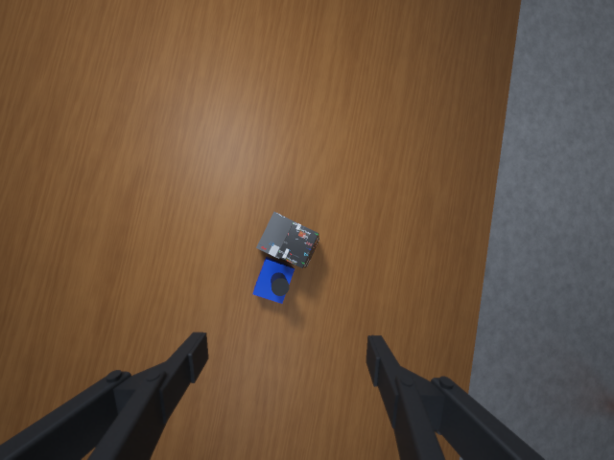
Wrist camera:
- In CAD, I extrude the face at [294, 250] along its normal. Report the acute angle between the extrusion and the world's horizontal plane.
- About 74 degrees
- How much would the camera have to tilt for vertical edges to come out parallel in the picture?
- About 80 degrees
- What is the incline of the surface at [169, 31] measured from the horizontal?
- About 0 degrees
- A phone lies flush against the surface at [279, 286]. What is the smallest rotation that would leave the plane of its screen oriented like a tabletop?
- About 1 degree
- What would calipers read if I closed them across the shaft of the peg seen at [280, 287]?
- About 2.8 centimeters
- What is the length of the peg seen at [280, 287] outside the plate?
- About 5.8 centimeters
